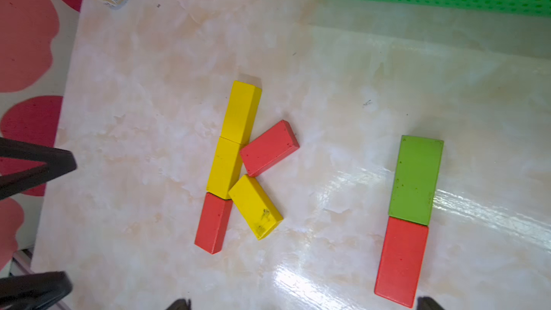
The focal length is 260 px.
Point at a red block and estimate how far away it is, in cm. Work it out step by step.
Location: (402, 261)
Opposite edges: (393, 301), (409, 222)
Apparent size = sqrt((409 - 393)^2 + (301 - 222)^2) = 81 px
Real size: about 6.0 cm
Depth = focal length * real size / apparent size = 260 * 6.0 / 81 = 19.3 cm
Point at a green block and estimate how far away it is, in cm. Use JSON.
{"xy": [416, 181], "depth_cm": 19.6}
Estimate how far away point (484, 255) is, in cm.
20.4
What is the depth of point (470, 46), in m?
0.213
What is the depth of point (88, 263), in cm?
39.8
